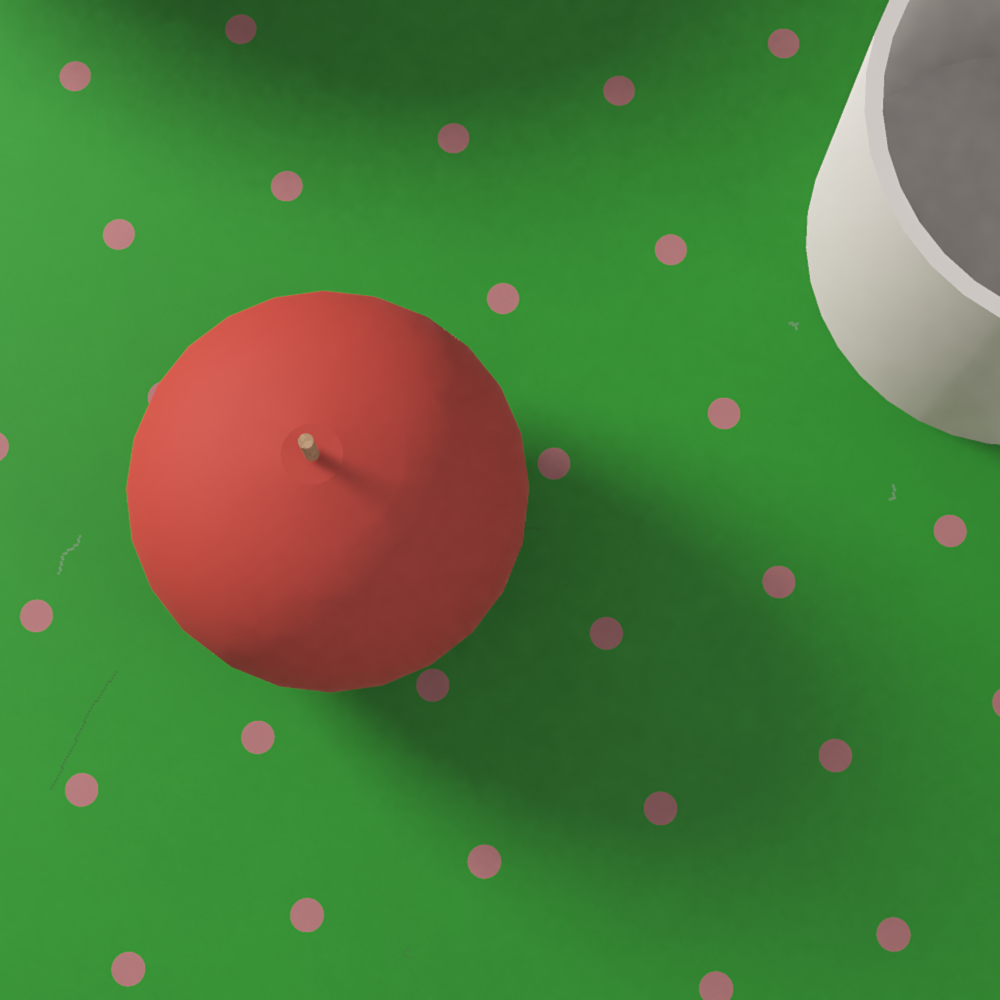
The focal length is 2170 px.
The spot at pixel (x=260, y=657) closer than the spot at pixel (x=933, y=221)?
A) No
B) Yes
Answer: B
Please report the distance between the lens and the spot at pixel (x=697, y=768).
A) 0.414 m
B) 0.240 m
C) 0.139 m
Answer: A
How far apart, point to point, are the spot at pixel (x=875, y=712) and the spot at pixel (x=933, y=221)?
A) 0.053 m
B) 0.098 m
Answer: B
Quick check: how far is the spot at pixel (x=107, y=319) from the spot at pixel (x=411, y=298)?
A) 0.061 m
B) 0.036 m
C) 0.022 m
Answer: A
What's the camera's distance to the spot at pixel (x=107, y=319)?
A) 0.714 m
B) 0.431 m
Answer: B
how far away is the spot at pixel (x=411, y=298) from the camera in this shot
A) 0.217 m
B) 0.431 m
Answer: B
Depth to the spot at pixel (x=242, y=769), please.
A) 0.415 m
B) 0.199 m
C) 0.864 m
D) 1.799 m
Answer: A
